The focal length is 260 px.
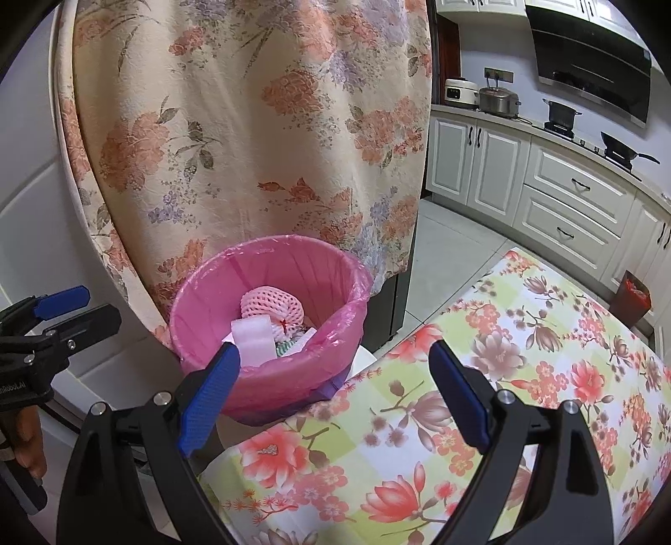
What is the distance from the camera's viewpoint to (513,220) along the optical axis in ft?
4.484

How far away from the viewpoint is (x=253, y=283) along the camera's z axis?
410 mm

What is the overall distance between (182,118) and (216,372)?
0.323m

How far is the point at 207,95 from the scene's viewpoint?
0.246 m

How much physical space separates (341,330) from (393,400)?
106mm

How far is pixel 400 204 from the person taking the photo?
1.860 feet

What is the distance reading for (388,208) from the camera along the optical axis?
0.547 meters

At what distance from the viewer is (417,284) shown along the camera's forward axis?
1.245 meters

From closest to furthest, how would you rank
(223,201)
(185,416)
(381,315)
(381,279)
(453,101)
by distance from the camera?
1. (185,416)
2. (223,201)
3. (381,279)
4. (381,315)
5. (453,101)

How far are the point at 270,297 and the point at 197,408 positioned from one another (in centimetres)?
29.4

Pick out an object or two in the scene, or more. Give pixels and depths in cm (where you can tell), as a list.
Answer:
- floral curtain (252, 126): 30.9 cm
- table (524, 356): 25.8 cm
- small red-lined bin (635, 296)

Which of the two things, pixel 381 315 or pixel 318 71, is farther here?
pixel 381 315

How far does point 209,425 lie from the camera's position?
0.248ft

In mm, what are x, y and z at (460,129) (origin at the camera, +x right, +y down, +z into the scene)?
(834, -970, 1363)

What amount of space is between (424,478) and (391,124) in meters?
0.548

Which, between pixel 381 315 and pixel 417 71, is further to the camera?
pixel 381 315

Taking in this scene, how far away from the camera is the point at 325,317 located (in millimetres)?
436

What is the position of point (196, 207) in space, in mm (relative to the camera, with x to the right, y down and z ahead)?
(-193, -96, 318)
